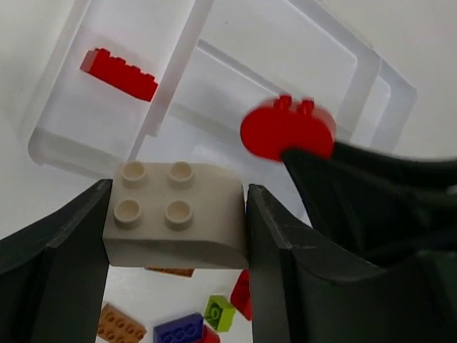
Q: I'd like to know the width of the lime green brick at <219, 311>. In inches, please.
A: 1.3 inches
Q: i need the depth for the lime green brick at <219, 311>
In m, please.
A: 0.497 meters
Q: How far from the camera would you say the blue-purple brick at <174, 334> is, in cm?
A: 47.7 centimeters
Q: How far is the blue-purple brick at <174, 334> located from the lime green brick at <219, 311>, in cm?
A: 6.1 centimeters
